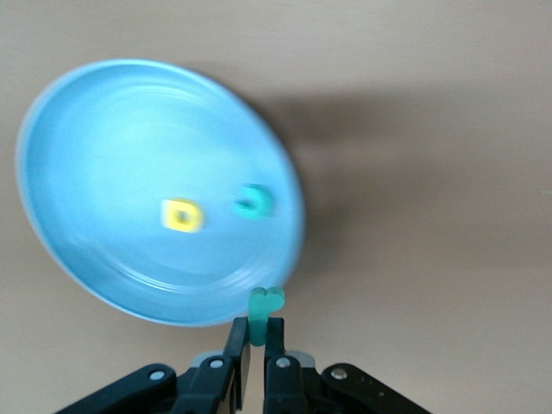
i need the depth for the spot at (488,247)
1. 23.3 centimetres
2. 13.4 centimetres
1
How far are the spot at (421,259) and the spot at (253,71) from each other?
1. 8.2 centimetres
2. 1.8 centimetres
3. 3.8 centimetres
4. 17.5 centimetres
4
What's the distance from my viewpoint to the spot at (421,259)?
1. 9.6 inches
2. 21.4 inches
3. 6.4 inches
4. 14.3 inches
1
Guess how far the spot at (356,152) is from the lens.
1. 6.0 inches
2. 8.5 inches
2
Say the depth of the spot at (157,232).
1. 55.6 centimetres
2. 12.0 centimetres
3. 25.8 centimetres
3
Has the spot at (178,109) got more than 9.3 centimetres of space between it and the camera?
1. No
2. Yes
2
